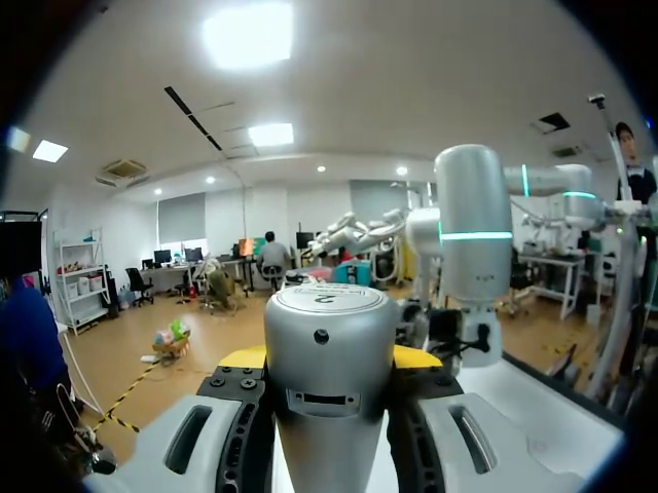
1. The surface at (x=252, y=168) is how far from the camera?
3.73 metres
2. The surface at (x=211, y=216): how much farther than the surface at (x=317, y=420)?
4.28 metres
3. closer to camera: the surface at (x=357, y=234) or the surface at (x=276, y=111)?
the surface at (x=357, y=234)
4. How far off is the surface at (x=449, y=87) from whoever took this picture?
1.57 metres
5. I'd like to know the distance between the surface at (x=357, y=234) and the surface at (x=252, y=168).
3.18 metres
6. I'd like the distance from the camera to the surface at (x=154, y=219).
4.12 metres
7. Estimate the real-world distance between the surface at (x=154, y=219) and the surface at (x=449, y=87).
6.42 metres
